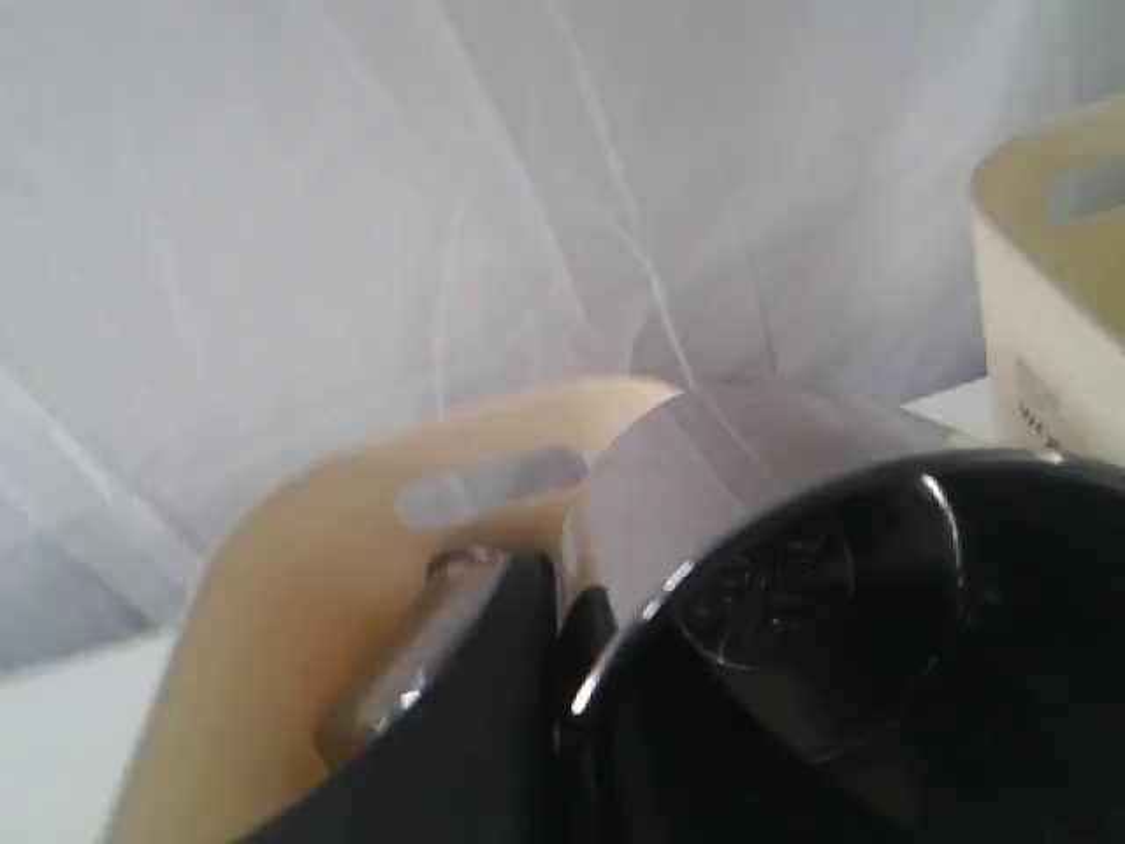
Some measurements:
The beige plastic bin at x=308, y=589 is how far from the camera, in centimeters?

I'd say 31.2 cm.

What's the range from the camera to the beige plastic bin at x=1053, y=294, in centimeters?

I'd say 29.2 cm.

